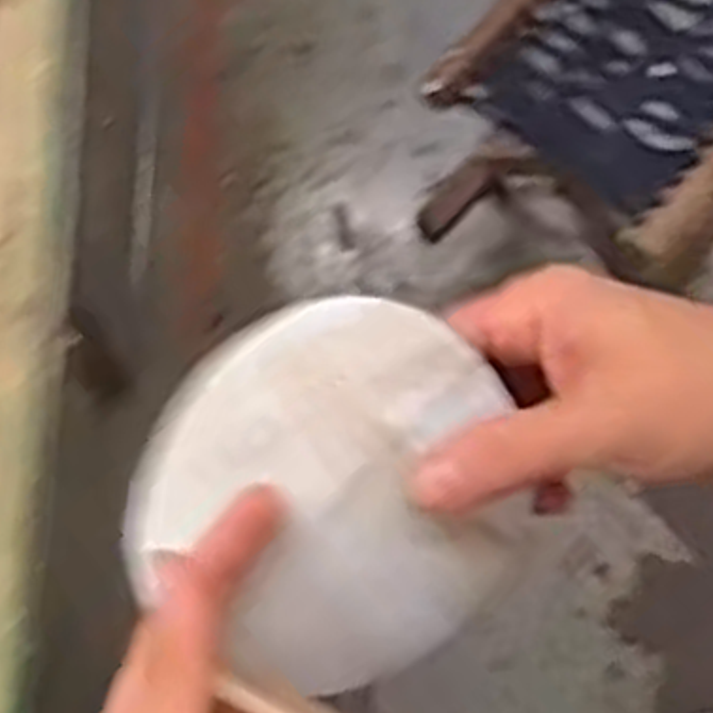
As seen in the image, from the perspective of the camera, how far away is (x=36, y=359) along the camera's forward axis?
0.576 metres

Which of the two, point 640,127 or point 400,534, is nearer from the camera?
point 400,534

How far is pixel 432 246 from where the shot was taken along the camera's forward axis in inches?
60.09

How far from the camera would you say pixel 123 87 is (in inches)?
44.81

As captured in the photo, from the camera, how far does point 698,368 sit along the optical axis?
41.1 centimetres

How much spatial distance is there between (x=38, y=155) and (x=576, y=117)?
2.282 ft

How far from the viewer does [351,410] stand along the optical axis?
42.5 cm

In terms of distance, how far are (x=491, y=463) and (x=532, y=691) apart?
1.002 m

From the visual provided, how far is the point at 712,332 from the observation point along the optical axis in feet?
1.364

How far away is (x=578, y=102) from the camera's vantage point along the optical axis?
122.1cm

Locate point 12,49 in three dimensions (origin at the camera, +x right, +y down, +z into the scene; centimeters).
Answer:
(-15.0, -13.3, 61.9)

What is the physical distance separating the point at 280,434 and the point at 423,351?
4.8 centimetres

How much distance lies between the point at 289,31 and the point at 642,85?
0.469m

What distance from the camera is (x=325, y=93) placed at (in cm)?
156.4

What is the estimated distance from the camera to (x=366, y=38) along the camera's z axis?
1.585 meters

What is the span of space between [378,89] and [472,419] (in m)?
1.201

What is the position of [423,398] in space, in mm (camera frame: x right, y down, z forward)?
(19, 12, 423)

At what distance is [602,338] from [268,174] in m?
1.134

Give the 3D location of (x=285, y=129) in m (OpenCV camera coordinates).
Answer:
(-0.075, -0.241, 1.538)
